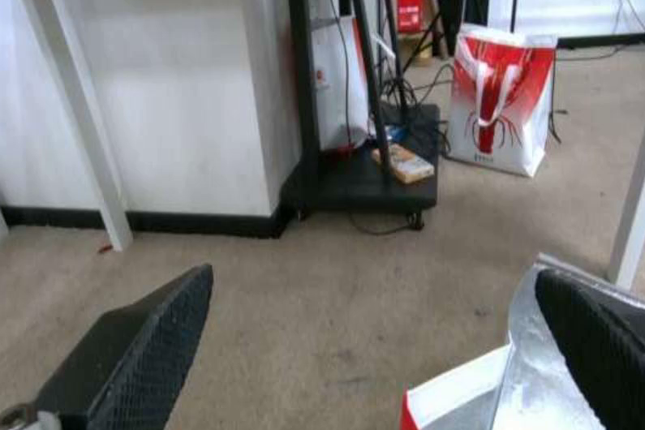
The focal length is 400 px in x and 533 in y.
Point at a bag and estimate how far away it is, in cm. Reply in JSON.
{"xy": [500, 91], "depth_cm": 112.0}
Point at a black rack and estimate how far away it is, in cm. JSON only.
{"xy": [346, 184], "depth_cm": 105.1}
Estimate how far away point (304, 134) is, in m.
1.021
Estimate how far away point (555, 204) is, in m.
1.058
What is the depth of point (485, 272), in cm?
86.5
